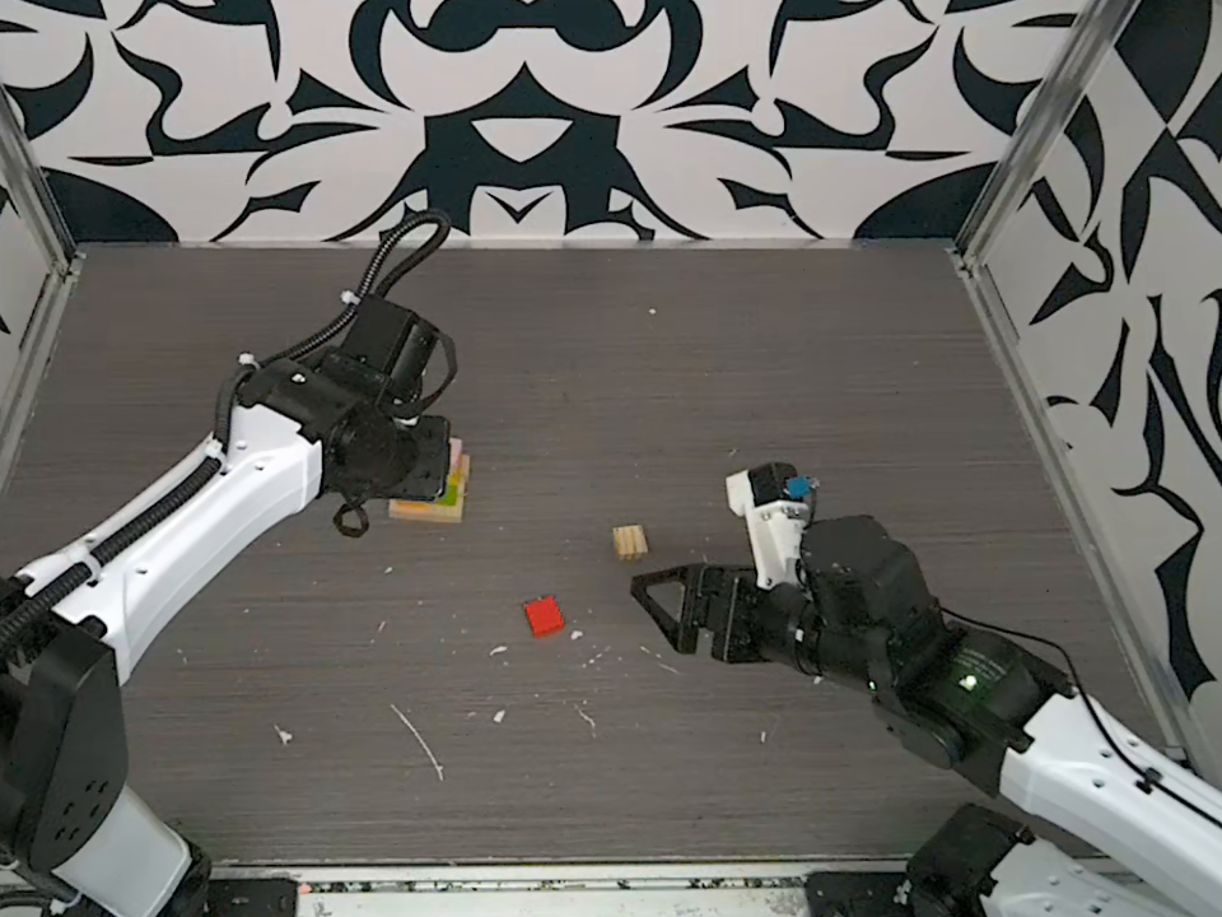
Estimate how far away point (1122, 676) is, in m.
0.889
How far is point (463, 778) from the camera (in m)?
0.834
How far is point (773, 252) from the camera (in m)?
1.248
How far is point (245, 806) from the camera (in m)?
0.822
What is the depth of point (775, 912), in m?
0.765
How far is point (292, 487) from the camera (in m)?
0.576
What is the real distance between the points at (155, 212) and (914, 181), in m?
0.963
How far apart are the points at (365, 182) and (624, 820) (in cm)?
76.8
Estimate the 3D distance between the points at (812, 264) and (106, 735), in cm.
104.5
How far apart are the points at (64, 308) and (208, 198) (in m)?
0.229
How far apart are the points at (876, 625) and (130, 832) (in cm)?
47.4
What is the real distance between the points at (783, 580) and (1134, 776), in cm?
25.1
